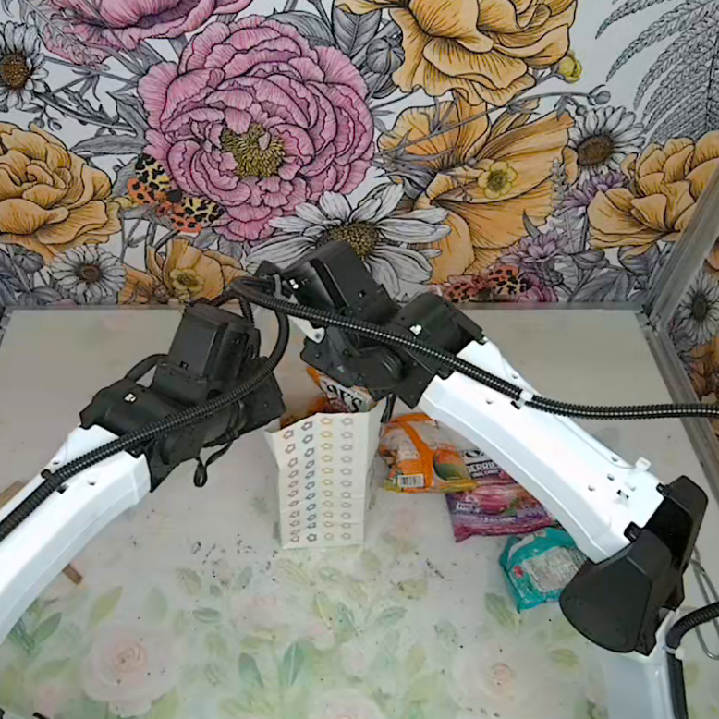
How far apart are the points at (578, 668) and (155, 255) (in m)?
0.87
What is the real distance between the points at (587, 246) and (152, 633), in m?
0.91
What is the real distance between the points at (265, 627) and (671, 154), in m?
0.90
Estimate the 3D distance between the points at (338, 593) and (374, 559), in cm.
6.8
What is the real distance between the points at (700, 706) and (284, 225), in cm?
86.2
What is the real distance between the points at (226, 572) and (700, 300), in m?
0.88
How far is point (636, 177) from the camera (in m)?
1.08
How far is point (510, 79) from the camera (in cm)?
96.3
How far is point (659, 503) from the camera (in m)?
0.50
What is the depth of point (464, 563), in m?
0.94
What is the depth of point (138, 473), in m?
0.53
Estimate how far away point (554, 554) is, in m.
0.88
